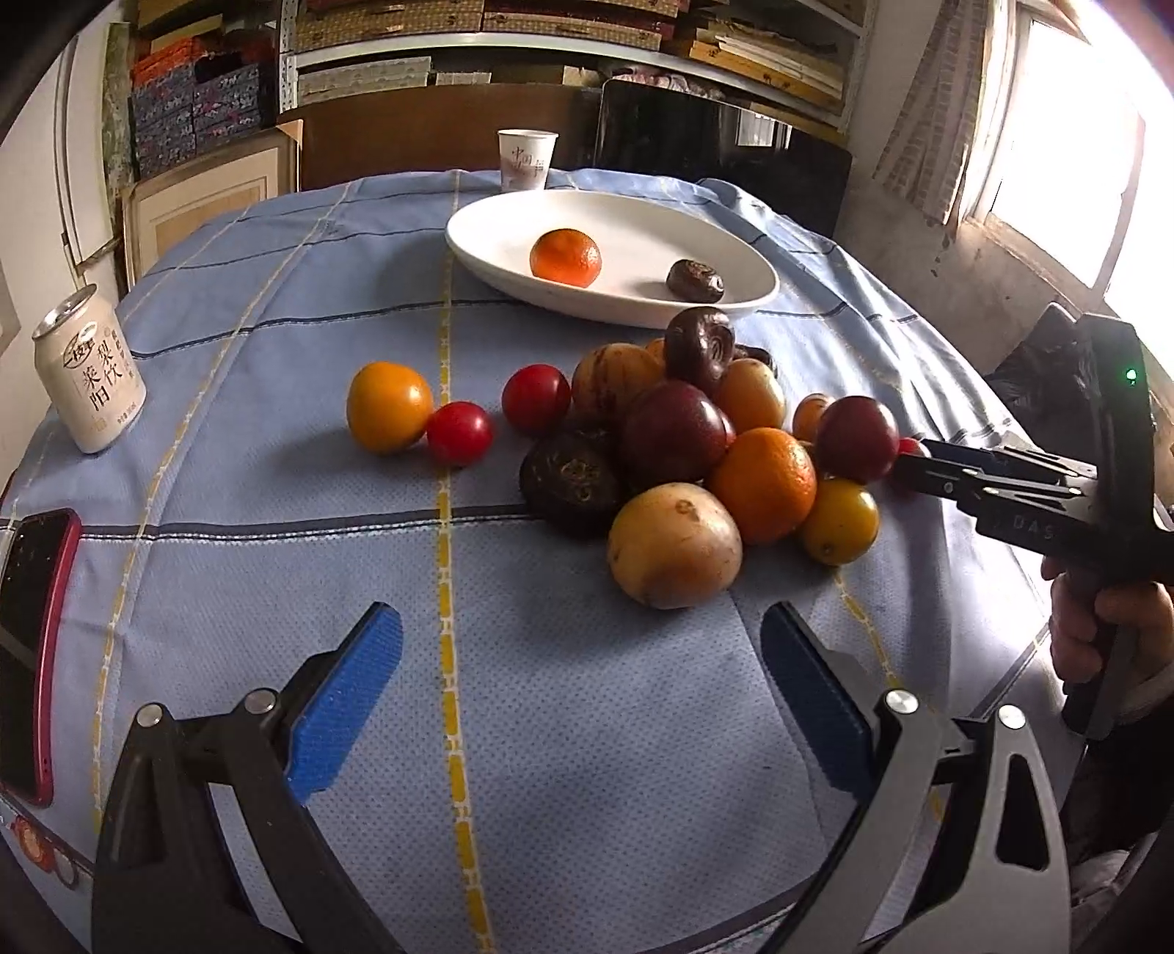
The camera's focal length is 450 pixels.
The tan round fruit @ 674,544 narrower than 0.03 meters? no
As seen in the frame, should the tan round fruit @ 674,544 be carried up or down to reach the paper cup? up
Relative to where the white plate @ 642,236 is, is the tan round fruit @ 674,544 closer to the lens or farther from it? closer
If the white plate @ 642,236 were slid to the tan round fruit @ 674,544, which way would it move in the image, down or up? down
Is the tan round fruit @ 674,544 closer to the camera or farther from it than the paper cup? closer
